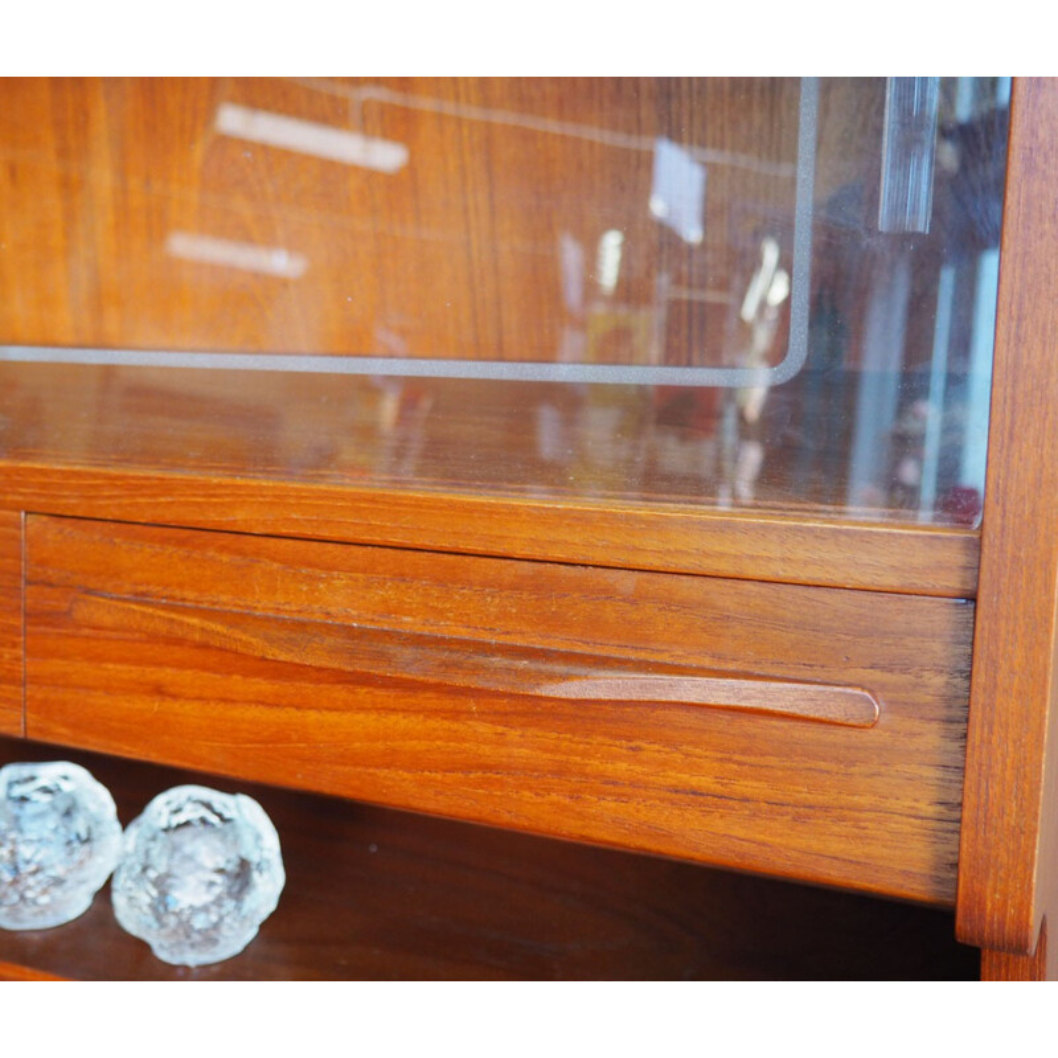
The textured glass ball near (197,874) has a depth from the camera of 0.764 m.
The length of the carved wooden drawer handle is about 0.321 m.
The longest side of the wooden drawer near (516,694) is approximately 0.370 m.
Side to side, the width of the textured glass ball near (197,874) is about 0.086 m.
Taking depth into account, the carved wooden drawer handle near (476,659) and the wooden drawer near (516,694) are 0.022 m apart.
